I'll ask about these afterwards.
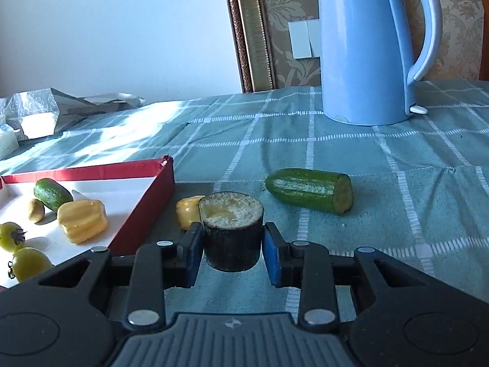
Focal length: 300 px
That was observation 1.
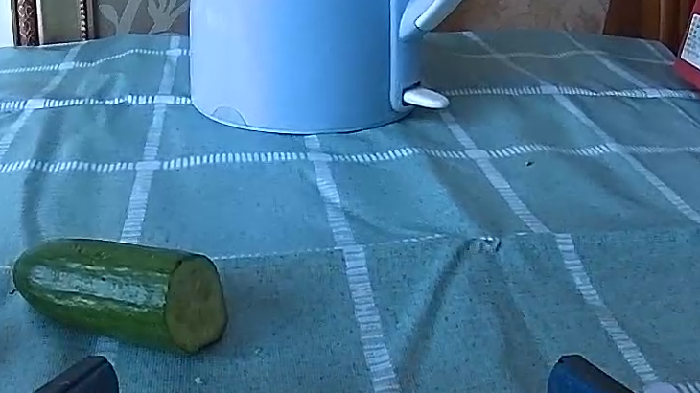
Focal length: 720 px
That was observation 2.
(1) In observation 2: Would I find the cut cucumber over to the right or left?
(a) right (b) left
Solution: (b)
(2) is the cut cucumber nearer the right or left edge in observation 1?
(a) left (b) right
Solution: (b)
